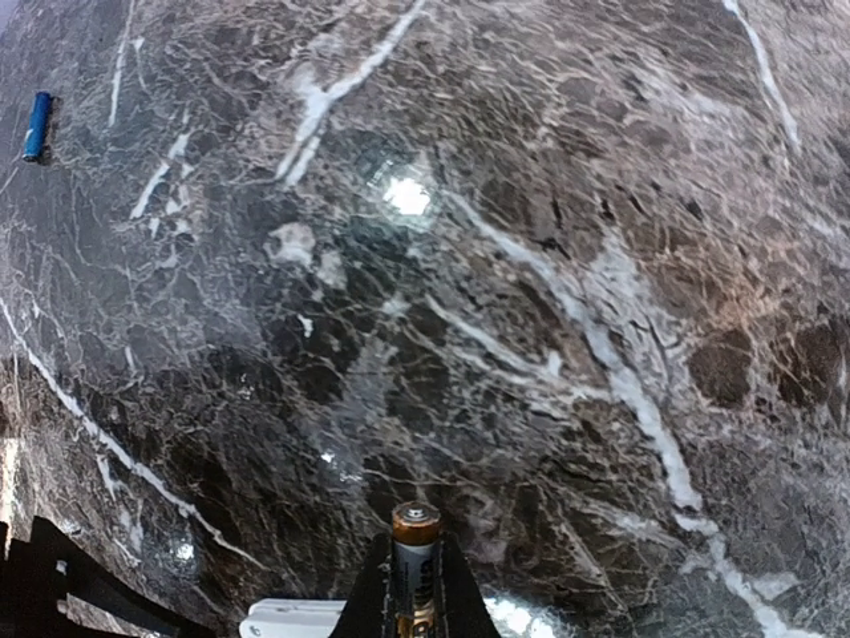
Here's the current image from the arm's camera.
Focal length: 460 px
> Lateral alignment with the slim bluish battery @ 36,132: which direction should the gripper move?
left
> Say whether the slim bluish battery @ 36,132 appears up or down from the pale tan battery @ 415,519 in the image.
up
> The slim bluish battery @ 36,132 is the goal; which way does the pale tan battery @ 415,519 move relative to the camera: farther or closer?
farther
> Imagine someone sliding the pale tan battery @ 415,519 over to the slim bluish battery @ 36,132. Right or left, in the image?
left
